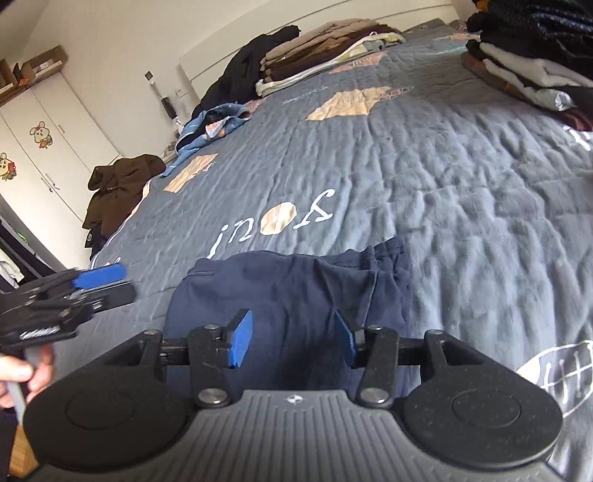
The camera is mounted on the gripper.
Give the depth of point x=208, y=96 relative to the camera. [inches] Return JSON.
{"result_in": 51.5}
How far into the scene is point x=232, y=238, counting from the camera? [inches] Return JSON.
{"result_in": 16.1}
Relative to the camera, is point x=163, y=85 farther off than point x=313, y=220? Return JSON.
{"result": true}
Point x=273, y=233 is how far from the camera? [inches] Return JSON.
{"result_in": 14.6}
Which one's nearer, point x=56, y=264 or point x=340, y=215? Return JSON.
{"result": "point x=340, y=215"}
